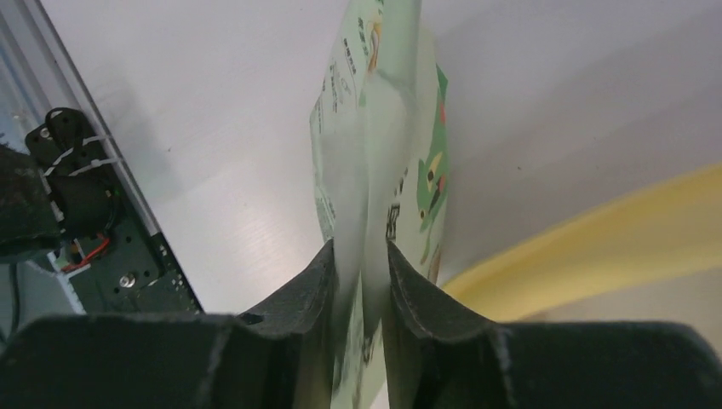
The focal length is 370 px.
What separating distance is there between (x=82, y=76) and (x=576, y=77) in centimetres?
49.3

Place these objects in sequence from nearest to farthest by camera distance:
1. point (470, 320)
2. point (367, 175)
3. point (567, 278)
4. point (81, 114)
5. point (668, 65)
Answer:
point (470, 320) < point (367, 175) < point (567, 278) < point (668, 65) < point (81, 114)

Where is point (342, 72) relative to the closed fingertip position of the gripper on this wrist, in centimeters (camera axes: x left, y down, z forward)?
(1.0, -9.1, 5.5)

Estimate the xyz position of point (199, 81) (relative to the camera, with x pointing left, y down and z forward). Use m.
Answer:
(0.166, -0.125, 0.369)

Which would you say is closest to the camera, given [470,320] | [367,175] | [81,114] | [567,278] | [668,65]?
[470,320]

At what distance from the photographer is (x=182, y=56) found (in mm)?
369

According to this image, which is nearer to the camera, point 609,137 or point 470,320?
point 470,320

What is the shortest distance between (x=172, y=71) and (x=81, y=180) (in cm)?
13.8

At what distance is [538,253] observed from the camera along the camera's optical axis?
260 millimetres

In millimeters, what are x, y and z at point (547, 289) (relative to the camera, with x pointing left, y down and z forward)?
(-120, 55, 239)

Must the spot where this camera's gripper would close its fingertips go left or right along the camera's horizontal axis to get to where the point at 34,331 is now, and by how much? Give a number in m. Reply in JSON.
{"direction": "left", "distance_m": 0.029}

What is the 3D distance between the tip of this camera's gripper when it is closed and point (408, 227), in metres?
0.07

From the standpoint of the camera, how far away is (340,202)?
11.0cm

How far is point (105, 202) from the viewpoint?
0.36 metres

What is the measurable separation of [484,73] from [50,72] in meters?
0.45

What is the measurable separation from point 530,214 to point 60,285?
49.7cm

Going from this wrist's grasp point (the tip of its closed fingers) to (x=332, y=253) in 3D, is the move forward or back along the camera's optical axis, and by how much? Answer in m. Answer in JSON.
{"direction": "back", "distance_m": 0.030}

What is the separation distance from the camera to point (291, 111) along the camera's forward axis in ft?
1.19

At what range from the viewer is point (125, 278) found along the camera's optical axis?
1.231ft

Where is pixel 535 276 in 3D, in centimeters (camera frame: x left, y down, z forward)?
(-11.5, 4.8, 24.7)

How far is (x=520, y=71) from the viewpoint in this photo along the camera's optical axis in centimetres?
33.6

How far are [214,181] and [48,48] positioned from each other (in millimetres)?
230

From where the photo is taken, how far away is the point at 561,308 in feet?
1.12

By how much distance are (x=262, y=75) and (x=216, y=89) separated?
0.164 ft

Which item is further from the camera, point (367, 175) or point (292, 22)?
point (292, 22)

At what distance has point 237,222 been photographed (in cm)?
37.4

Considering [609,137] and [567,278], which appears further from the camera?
[609,137]
